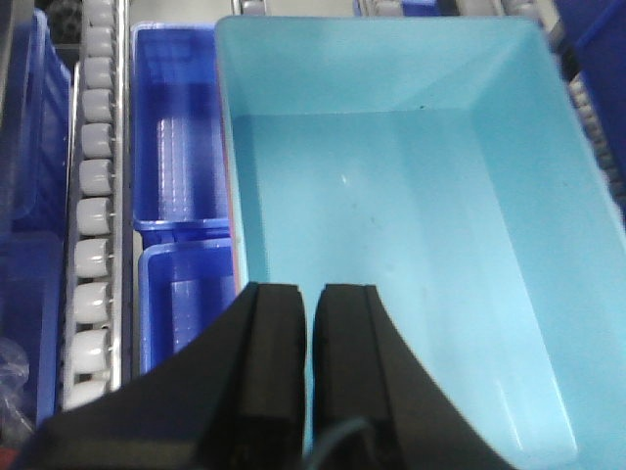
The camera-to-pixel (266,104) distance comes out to 37.4 cm.
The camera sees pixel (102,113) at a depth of 41.7 cm.
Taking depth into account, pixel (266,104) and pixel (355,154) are 8.1 cm apart.
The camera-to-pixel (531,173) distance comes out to 38.1 cm.
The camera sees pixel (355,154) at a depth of 38.5 cm.
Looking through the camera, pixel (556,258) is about 34.6 cm away.
